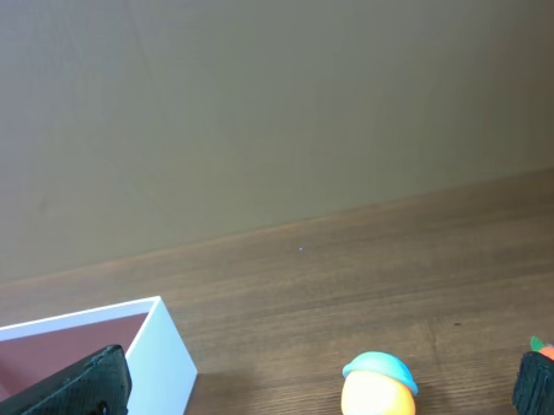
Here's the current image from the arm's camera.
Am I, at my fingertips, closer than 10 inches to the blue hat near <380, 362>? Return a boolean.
true
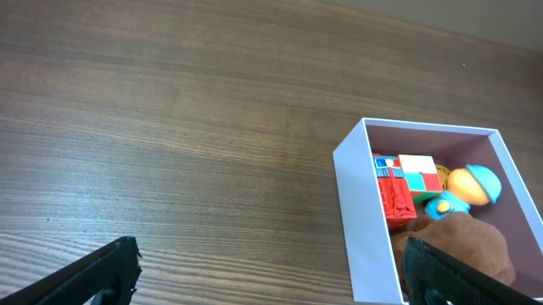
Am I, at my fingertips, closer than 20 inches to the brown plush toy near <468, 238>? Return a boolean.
true
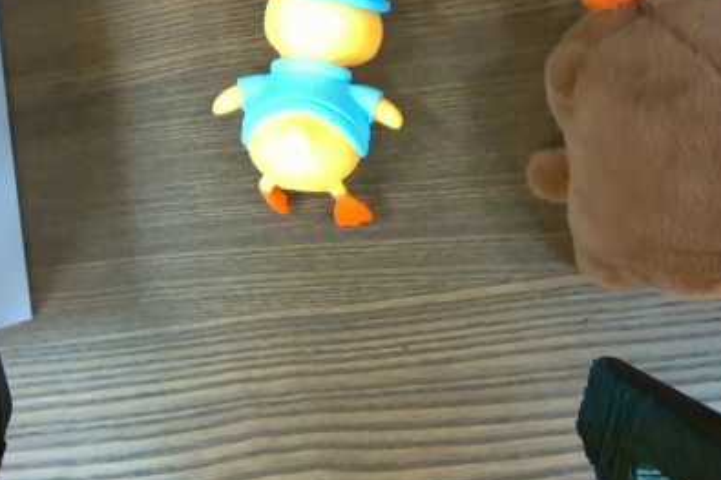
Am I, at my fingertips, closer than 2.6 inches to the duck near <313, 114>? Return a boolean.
false
